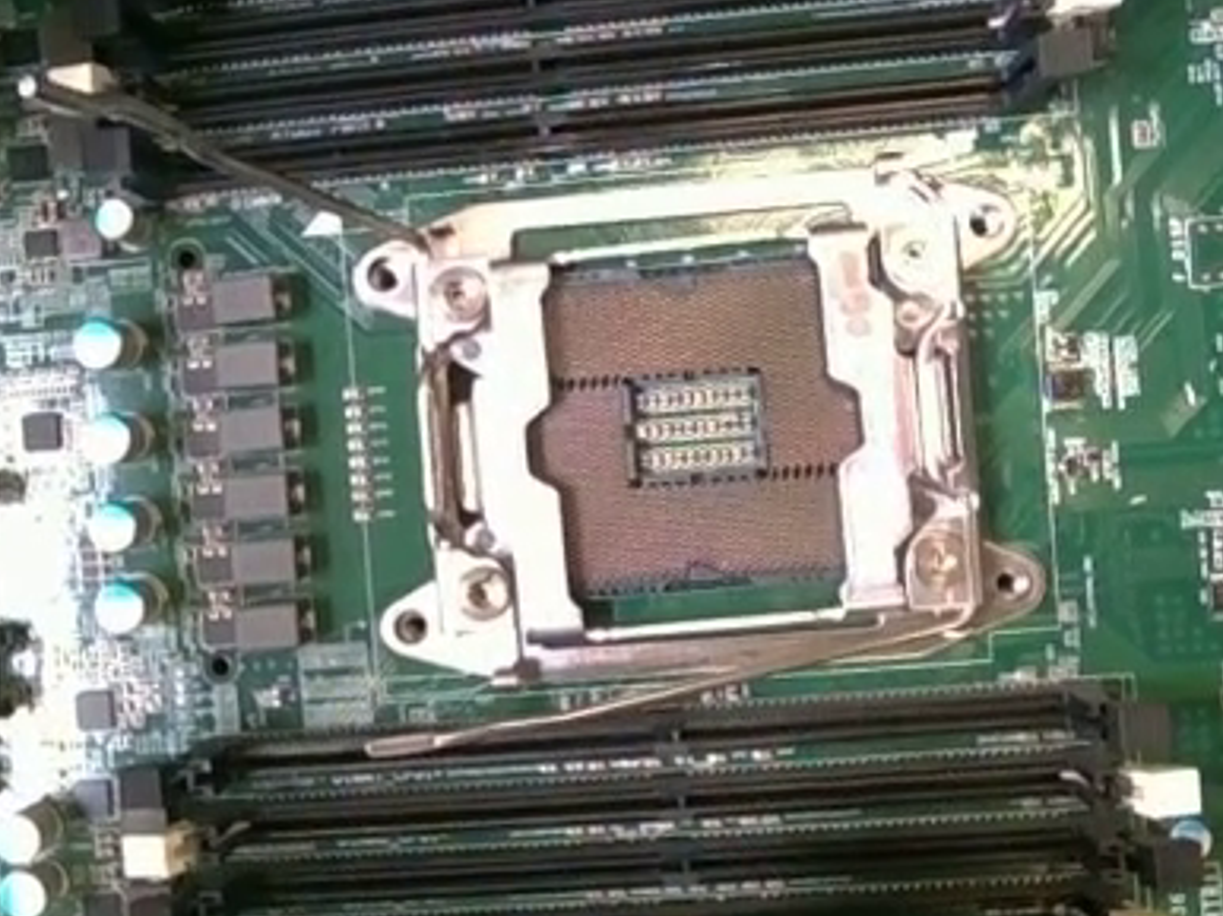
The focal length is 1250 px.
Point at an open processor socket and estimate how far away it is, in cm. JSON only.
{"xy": [695, 426], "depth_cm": 19.6}
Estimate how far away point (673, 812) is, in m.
0.196
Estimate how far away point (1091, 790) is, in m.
0.184
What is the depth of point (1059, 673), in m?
0.194
